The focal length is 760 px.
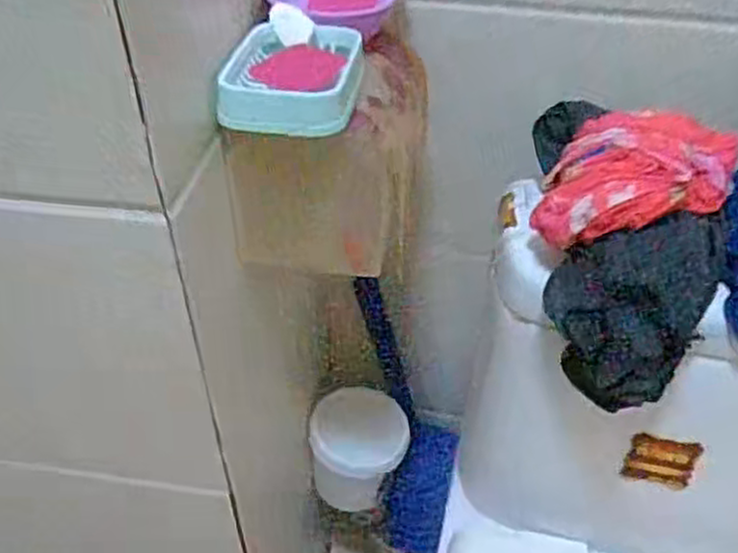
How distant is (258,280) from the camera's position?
36.20 inches

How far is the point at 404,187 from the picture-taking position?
0.94 metres

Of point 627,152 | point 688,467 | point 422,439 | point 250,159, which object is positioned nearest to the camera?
point 627,152

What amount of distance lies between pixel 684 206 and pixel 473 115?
0.36 m

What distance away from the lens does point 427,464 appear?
0.99m

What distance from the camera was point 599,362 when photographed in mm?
601

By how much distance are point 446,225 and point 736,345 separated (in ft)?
1.34

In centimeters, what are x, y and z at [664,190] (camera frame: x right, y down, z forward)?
(22.4, -6.6, 57.7)

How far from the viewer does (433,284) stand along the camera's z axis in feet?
3.13

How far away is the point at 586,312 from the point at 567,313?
0.01m

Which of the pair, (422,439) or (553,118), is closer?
(553,118)

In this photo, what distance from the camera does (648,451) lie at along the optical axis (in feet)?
2.28

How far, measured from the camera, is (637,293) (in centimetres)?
60.8

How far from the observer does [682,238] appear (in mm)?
614

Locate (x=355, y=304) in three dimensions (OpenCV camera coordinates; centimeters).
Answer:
(-1.8, 3.6, 95.8)

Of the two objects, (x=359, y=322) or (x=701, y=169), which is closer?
(x=701, y=169)

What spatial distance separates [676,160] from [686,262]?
0.08 meters

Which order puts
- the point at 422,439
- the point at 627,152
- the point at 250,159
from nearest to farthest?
the point at 627,152
the point at 250,159
the point at 422,439

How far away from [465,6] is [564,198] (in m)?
0.35

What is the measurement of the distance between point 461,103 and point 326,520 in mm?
572

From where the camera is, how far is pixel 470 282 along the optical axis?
0.95 m

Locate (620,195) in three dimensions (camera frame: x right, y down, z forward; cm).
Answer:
(18.9, -6.1, 57.0)

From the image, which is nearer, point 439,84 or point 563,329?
point 563,329
